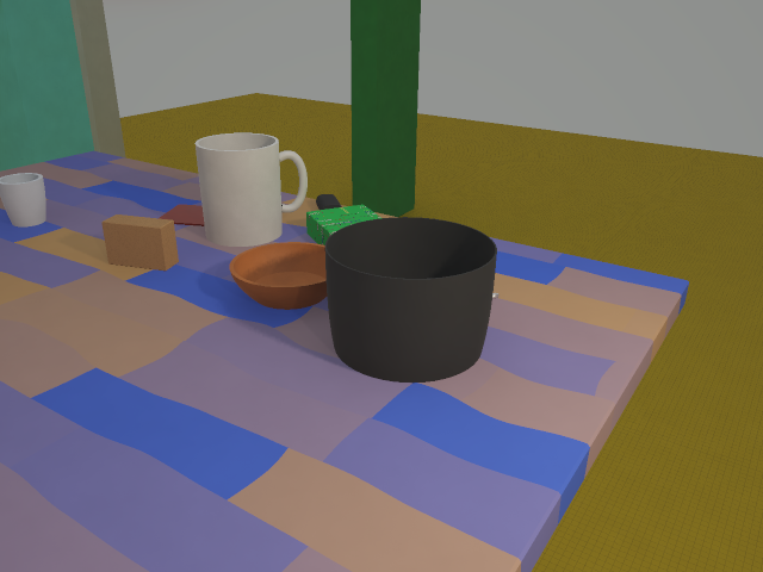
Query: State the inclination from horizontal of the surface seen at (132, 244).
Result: 90 deg
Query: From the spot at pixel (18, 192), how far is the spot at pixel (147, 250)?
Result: 8.9 inches
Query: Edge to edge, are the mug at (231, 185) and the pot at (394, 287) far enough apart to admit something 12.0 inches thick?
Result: no
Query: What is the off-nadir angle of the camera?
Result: 65 deg
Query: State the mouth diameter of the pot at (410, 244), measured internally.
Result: 5.3 inches
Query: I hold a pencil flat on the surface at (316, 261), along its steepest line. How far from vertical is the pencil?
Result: 33 deg
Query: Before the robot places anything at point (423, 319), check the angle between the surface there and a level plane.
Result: 89 deg
